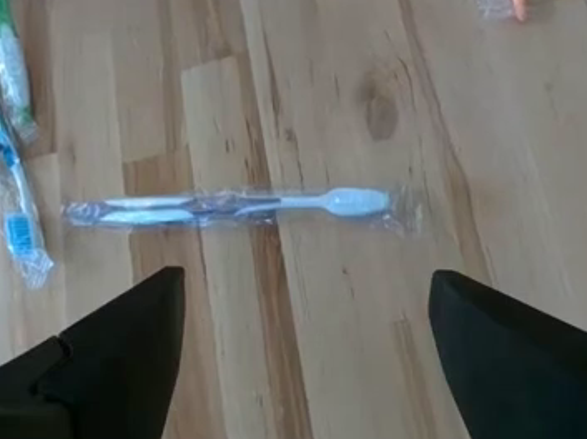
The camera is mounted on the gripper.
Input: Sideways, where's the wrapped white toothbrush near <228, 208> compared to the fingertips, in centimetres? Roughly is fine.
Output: 3 centimeters to the left
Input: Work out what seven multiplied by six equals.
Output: Seven multiplied by six equals forty-two.
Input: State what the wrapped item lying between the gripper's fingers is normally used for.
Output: Cleaning teeth
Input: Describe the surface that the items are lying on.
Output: The items are lying on a light brown wooden surface with visible grain and knots.
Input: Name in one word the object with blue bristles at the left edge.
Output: Toothbrush
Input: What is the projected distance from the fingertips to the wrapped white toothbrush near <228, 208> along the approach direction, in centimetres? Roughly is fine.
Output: 18 centimeters
